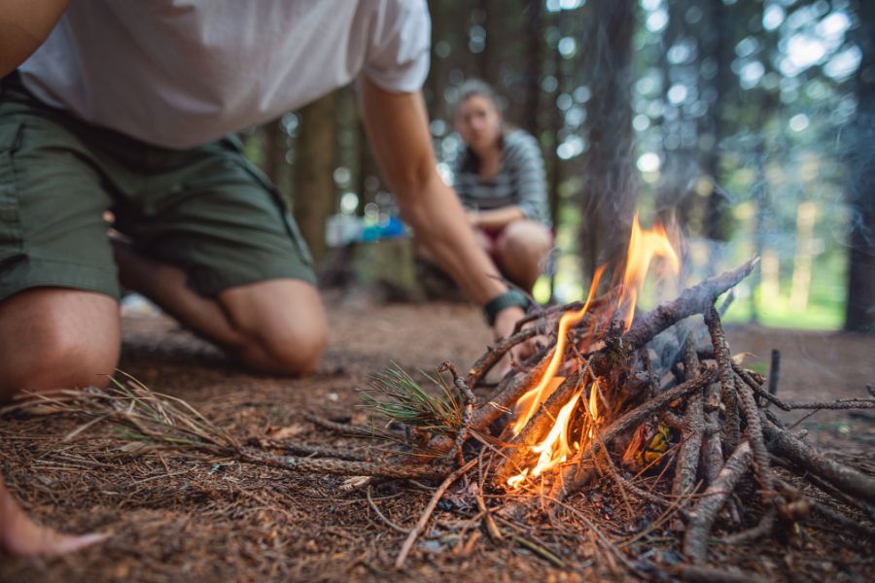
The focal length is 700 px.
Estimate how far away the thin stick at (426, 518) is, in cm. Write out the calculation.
Opposite edges: (474, 458), (395, 567)
Actual span ≈ 13.0 cm
Span in the image = √((474 - 395)² + (567 - 458)²) = 135 px
Distance from the camera = focal length · actual span / span in the image = 700 · 13.0 / 135 = 67.4 cm
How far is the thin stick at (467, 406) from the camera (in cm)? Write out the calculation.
Opposite edges: (449, 362), (460, 462)
Actual span ≈ 10.9 cm
Span in the image = √((460 - 449)² + (462 - 362)²) = 101 px
Distance from the camera = focal length · actual span / span in the image = 700 · 10.9 / 101 = 75.5 cm
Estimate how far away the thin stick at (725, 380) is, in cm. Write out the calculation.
Opposite edges: (712, 304), (735, 441)
Actual span ≈ 15.0 cm
Span in the image = √((735 - 712)² + (441 - 304)²) = 139 px
Distance from the camera = focal length · actual span / span in the image = 700 · 15.0 / 139 = 75.5 cm
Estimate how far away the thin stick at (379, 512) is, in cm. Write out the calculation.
Opposite edges: (365, 492), (407, 534)
Actual span ≈ 5.9 cm
Span in the image = √((407 - 365)² + (534 - 492)²) = 59 px
Distance from the camera = focal length · actual span / span in the image = 700 · 5.9 / 59 = 70.0 cm
